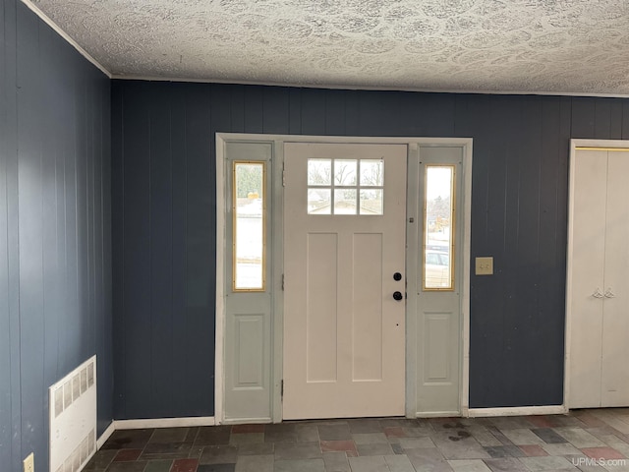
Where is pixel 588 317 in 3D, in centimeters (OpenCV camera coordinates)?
(216, 64, 343)

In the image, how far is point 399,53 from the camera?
2521mm

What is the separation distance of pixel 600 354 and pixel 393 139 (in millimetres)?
2377

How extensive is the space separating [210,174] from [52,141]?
107 centimetres

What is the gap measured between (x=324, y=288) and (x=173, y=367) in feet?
3.99

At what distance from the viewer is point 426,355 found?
10.8 feet

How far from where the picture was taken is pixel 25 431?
195cm

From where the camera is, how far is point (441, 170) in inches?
129

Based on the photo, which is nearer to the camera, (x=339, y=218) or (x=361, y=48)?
(x=361, y=48)

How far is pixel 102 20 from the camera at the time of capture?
2.14m

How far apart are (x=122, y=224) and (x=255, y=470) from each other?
1.82 metres

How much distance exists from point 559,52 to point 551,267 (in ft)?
5.28

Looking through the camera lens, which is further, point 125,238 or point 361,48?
point 125,238

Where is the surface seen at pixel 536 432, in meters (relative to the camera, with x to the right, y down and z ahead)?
(1.56, 1.38, 3.05)

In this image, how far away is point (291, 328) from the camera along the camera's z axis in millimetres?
3182

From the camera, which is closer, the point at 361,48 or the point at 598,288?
the point at 361,48

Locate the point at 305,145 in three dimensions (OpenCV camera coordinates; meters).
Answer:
(-0.07, -0.66, 3.16)

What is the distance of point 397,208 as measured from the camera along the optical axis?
127 inches

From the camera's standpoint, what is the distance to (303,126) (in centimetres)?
315

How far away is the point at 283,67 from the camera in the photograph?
9.14 feet

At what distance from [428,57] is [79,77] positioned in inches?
80.3
